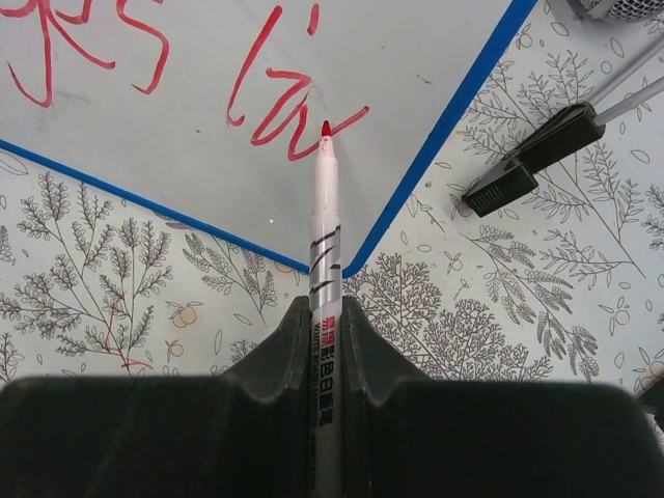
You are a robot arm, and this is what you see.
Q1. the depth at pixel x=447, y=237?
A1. 0.218 metres

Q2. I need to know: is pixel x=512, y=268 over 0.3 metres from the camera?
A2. no

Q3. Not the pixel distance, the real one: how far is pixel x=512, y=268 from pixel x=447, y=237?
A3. 0.039 metres

